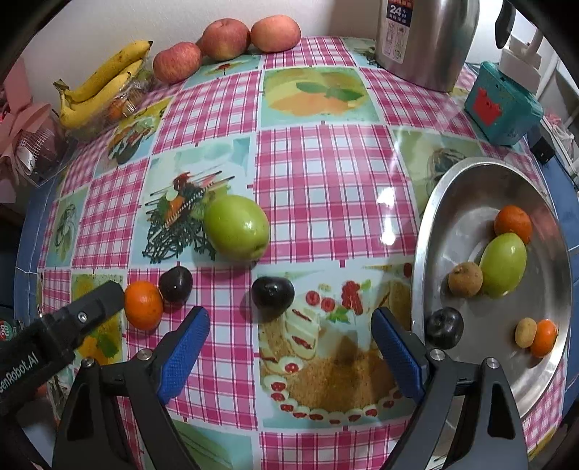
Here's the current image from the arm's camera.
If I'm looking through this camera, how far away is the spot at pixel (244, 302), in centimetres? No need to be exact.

Around 15 cm

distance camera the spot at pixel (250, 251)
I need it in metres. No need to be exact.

Around 0.13 m

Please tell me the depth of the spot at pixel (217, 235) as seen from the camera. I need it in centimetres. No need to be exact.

Around 13 cm

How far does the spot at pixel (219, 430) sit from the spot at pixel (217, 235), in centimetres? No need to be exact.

Around 15 cm

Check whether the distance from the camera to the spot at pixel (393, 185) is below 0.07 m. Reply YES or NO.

NO

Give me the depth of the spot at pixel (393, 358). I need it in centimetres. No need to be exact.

Around 8 cm

